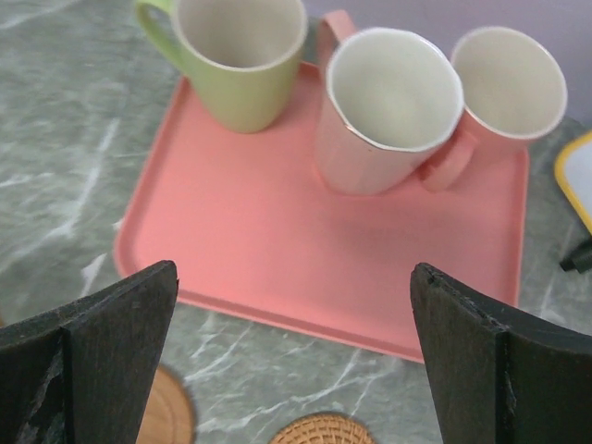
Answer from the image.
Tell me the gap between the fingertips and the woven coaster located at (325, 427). ~182 millimeters
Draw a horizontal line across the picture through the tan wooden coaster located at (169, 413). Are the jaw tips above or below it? above
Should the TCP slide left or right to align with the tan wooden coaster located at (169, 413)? left
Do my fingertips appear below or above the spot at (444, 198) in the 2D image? below
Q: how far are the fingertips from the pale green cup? ~230 millimeters
